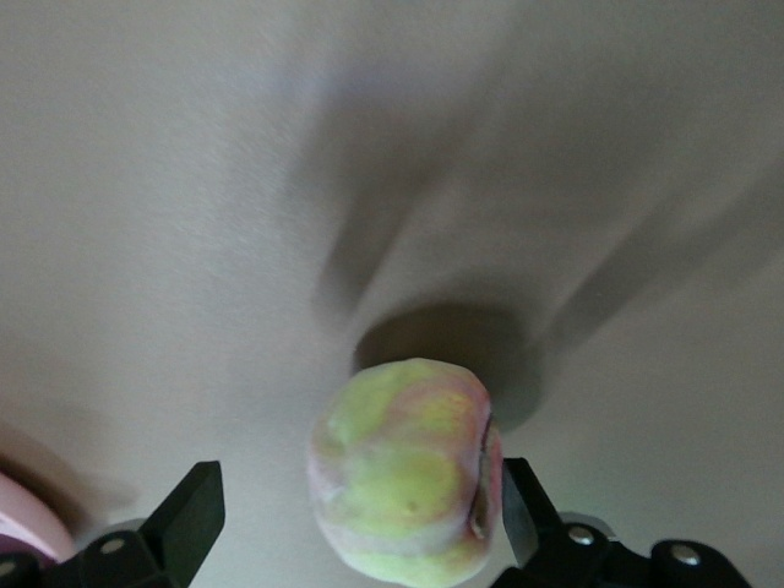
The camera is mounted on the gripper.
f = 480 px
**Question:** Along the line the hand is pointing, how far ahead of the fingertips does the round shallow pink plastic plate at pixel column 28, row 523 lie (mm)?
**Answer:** Close to 81 mm.

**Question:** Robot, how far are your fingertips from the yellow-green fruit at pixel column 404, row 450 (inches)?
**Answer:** Close to 1.6 in.

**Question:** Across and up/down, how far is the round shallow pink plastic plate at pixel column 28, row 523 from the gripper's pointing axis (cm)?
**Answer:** Shift 18.4 cm left and 7.2 cm down.

